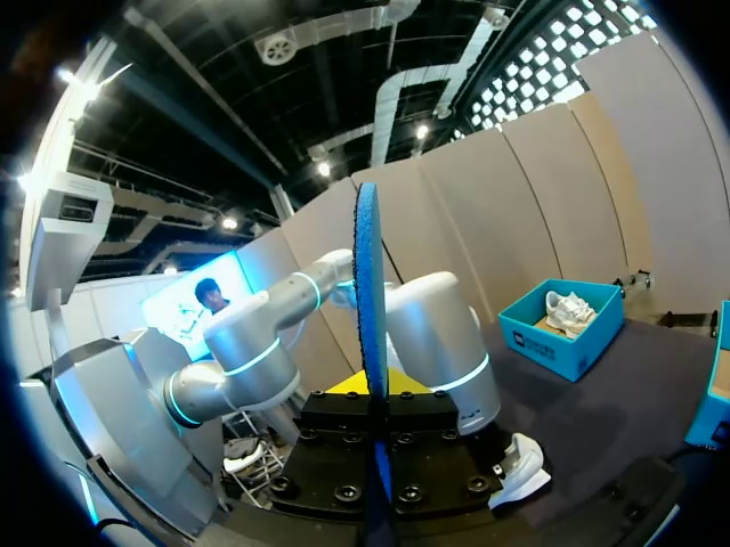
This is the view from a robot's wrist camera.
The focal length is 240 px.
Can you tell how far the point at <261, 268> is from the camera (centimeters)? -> 192.1 cm
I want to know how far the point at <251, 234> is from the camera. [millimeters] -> 5881 mm
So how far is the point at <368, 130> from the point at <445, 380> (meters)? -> 6.100 m
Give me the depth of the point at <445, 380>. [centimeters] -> 22.5 cm
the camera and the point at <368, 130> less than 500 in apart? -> Yes
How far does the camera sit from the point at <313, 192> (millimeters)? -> 6346 mm
